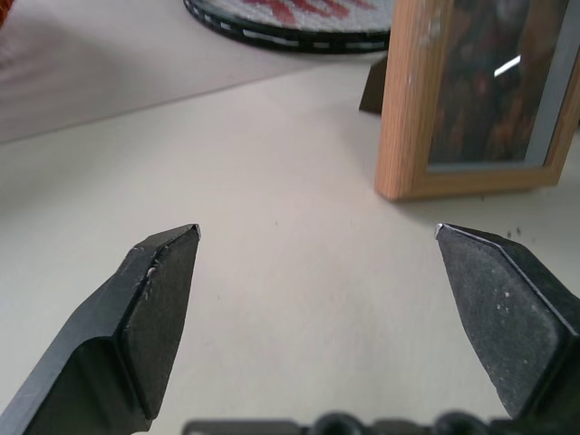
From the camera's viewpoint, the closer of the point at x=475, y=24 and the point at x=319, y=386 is the point at x=319, y=386.
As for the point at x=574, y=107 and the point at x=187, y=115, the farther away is the point at x=187, y=115.
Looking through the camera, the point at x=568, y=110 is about 7in away.
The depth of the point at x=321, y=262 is 7in.
